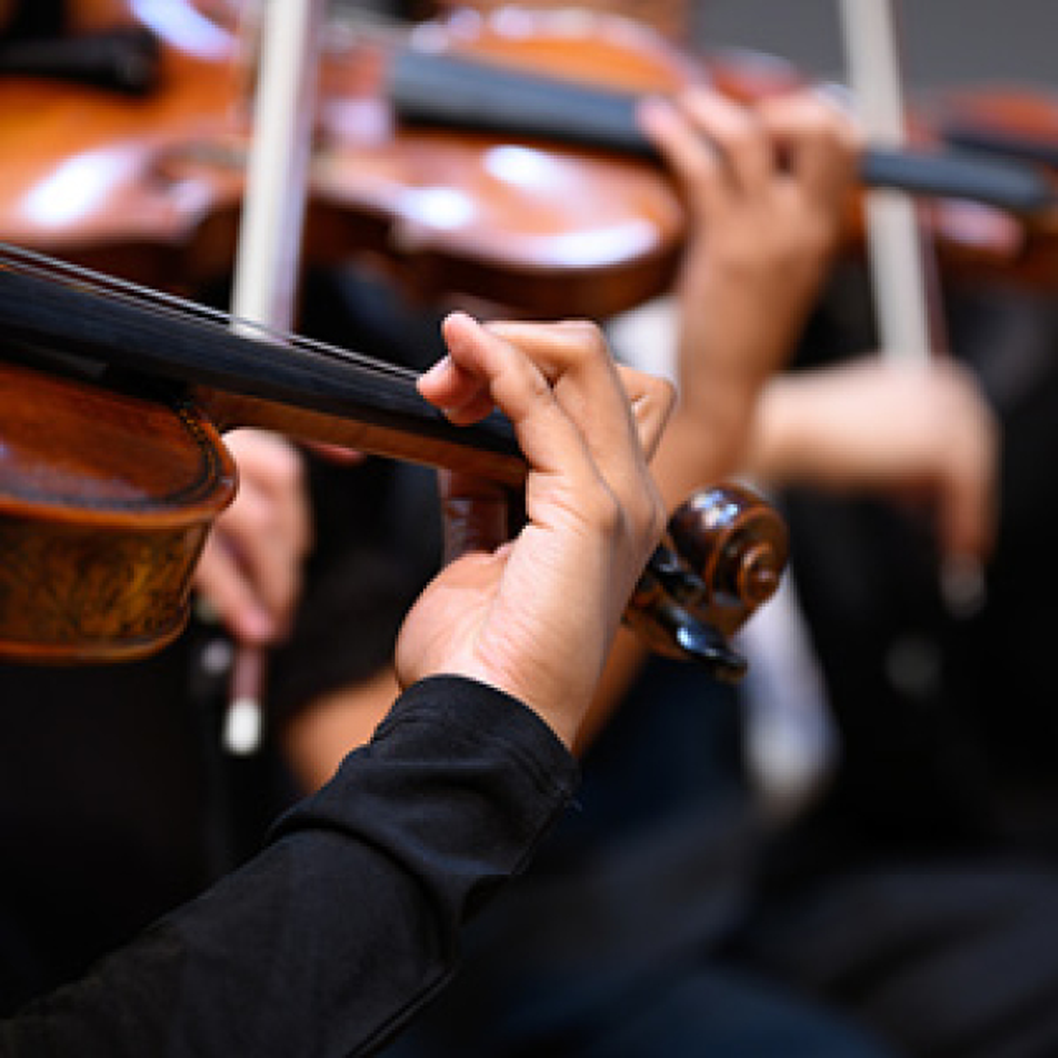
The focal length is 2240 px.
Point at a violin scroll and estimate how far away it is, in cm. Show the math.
Pixel: (711, 577)
Opposite edges: (671, 657), (752, 490)
Size in pixels = √((752 - 671)² + (657 - 490)²) = 186 px
Real size ≈ 6.5 cm
Depth = focal length · real size / size in pixels = 2240 · 6.5 / 186 = 78.3 cm
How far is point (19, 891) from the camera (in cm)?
89.2
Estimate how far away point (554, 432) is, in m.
0.738
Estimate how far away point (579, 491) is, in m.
0.733
